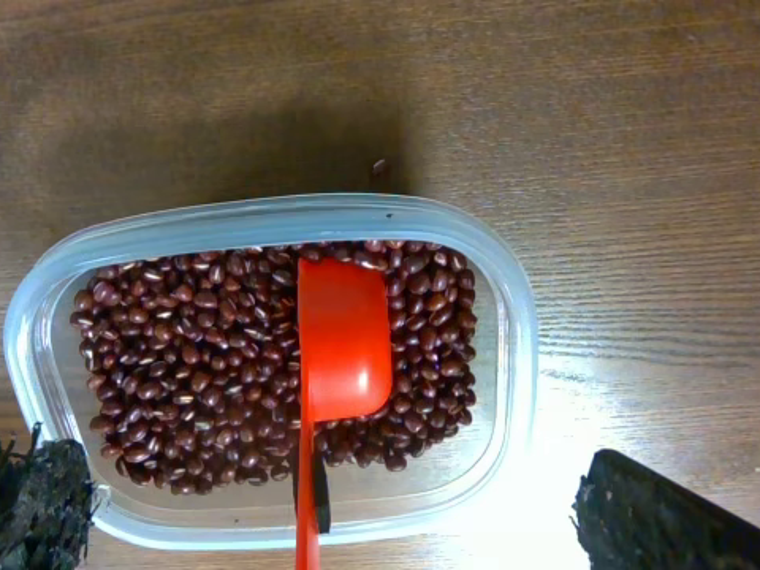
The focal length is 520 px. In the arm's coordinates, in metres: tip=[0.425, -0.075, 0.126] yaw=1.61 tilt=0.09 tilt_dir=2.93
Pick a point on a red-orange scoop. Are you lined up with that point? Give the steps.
Red-orange scoop: pixel (341, 290)
Where the gripper would land: (338, 323)
Offset right in the image ≈ 0.001 m
Offset up in the image ≈ 0.008 m
Image right, in the arm's axes = (cos(yaw), sin(yaw)) = (cos(1.61), sin(1.61)) = (-0.039, 0.999)
Image up, in the arm's axes = (-sin(yaw), cos(yaw)) = (-0.999, -0.039)
Move = offset right × image right + offset up × image up = 0.001 × (-0.039, 0.999) + 0.008 × (-0.999, -0.039) = (-0.008, 0.001) m
Target = tip + move = (0.425, -0.075) + (-0.008, 0.001) = (0.417, -0.074) m
Length of the move = √((-0.008)² + 0.001²) = 0.008 m
Lined up (within 0.02 m)? 0.008 < 0.02, so yes
